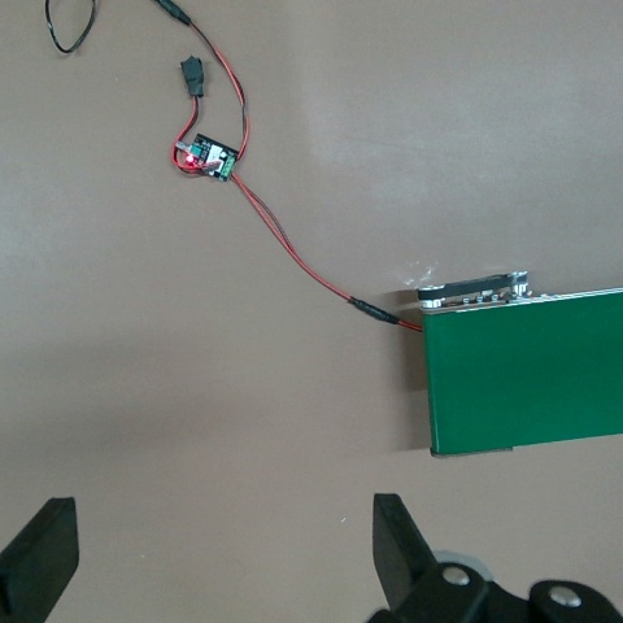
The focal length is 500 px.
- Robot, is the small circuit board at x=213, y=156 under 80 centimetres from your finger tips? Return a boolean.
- True
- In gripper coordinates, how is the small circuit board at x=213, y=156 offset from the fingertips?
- Left: 4.0 centimetres, up: 20.0 centimetres and forward: 39.1 centimetres
